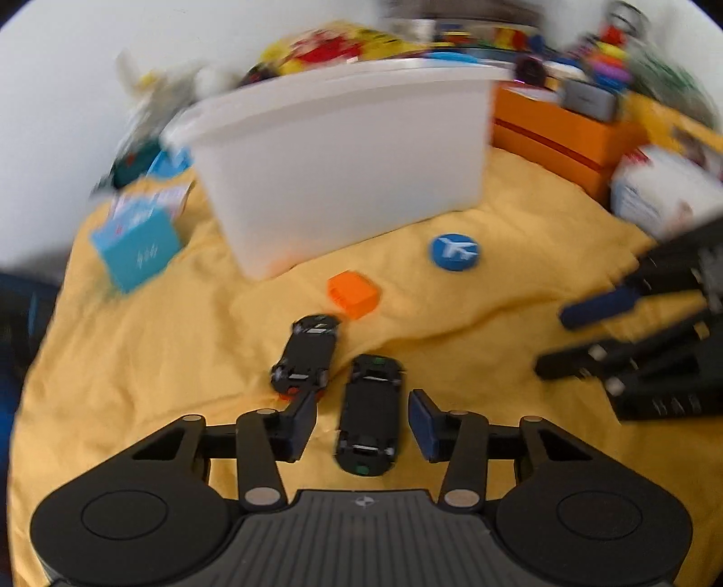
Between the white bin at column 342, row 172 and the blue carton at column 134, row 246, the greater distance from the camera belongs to the blue carton.
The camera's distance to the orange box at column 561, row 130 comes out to 11.4 inches.
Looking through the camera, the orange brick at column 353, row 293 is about 8.4 inches away.
